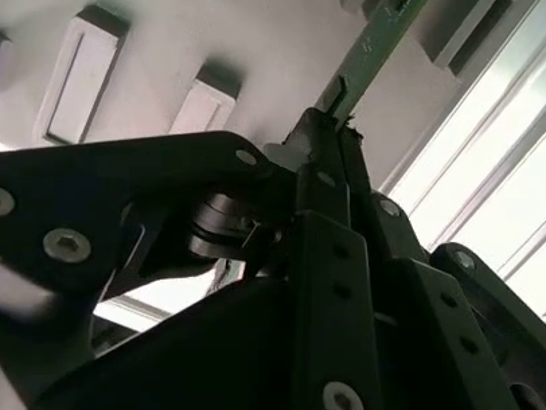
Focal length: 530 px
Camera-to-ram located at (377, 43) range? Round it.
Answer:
roughly 15 centimetres
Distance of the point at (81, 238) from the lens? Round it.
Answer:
roughly 8 centimetres
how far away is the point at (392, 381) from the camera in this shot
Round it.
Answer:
roughly 8 centimetres
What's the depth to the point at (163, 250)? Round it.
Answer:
roughly 11 centimetres
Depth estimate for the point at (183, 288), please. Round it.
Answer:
roughly 28 centimetres
